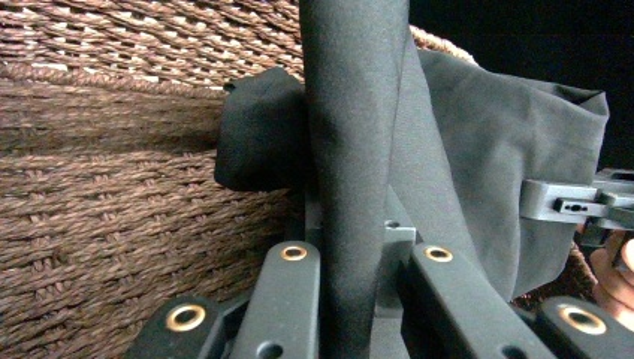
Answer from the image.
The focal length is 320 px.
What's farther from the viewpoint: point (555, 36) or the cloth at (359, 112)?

Point (555, 36)

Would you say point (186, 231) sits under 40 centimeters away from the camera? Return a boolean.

True

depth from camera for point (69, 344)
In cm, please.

Roughly 14.5 centimeters

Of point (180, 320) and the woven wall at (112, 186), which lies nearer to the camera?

Point (180, 320)

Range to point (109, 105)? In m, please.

Roughly 0.199 meters

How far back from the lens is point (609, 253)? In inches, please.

Roughly 8.8 inches

